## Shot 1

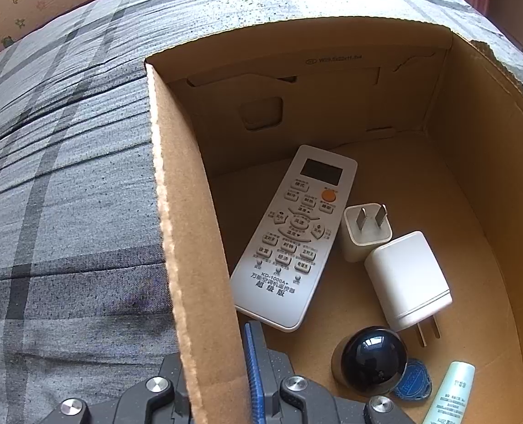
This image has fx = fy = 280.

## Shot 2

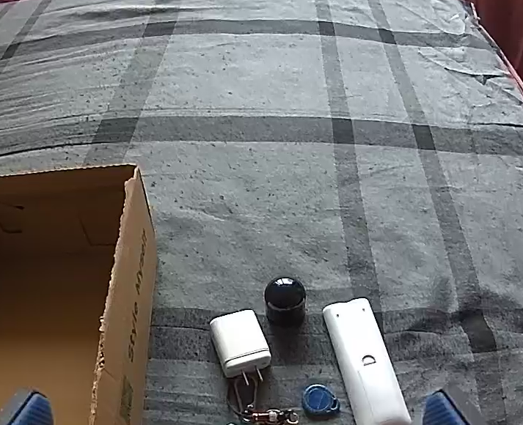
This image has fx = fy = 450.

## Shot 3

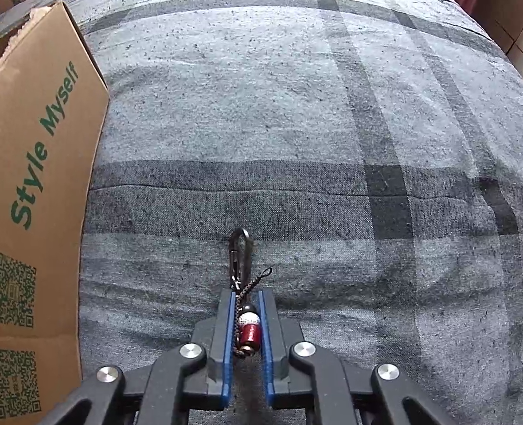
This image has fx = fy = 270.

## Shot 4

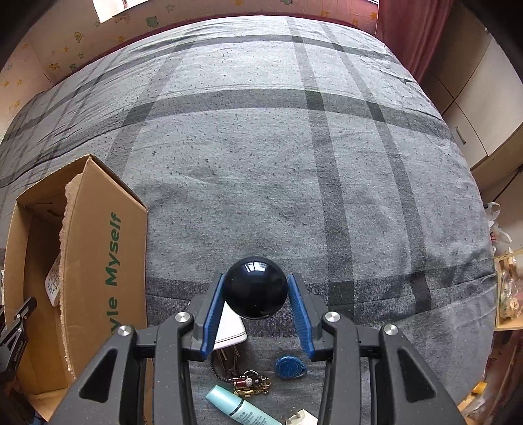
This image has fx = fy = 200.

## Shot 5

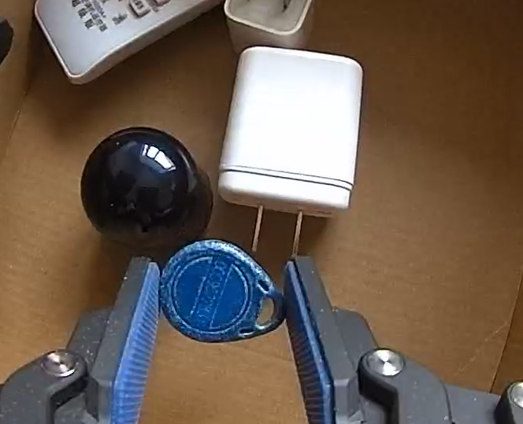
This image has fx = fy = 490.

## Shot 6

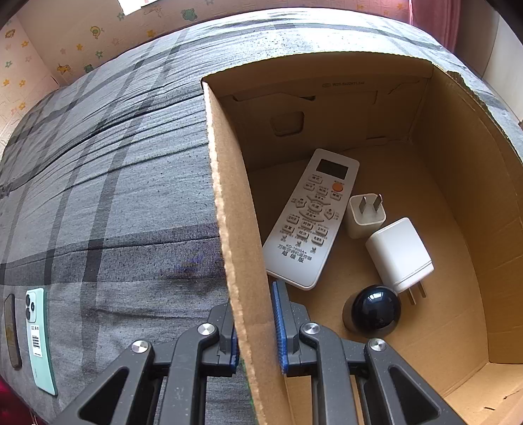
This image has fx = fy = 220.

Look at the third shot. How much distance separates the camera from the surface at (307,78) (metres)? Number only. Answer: 0.209
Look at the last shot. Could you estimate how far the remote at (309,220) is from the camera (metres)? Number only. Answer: 0.165
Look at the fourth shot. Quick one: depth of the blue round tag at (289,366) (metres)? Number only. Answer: 0.160
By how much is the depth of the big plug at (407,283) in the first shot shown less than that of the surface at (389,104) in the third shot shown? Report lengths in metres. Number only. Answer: 0.055
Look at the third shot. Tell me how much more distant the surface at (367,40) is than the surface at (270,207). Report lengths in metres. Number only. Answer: 0.080
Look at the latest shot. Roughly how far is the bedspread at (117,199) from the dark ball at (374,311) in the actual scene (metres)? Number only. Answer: 0.286
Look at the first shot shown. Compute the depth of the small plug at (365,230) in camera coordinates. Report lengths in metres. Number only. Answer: 0.159
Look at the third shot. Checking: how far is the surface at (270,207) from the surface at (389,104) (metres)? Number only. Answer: 0.139
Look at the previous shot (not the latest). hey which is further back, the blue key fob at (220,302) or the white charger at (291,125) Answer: white charger
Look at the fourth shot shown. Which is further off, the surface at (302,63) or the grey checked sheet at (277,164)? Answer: surface at (302,63)
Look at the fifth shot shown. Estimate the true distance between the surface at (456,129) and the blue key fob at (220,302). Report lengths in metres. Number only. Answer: 0.112
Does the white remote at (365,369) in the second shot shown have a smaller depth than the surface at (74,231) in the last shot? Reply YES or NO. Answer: NO
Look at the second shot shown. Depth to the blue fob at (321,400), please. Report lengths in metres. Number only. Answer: 0.357
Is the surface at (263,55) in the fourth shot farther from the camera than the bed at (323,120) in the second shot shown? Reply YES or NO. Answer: NO
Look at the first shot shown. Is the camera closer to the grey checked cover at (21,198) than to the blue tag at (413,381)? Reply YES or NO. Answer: NO
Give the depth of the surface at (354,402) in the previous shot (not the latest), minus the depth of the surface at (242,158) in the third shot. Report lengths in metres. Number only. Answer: -0.098
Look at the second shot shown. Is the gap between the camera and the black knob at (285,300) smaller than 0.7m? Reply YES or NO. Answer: YES
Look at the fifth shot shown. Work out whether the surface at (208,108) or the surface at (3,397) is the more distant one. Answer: surface at (208,108)
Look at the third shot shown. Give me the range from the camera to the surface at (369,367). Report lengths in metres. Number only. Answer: 0.123
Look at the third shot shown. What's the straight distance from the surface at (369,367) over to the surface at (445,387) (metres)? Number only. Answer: 0.058
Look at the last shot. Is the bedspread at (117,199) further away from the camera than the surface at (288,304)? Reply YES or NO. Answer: YES
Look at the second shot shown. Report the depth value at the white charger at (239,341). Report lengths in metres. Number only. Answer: 0.376
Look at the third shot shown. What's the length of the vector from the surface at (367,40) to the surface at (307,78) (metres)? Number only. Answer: 0.114
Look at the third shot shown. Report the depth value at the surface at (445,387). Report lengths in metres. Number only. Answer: 0.111
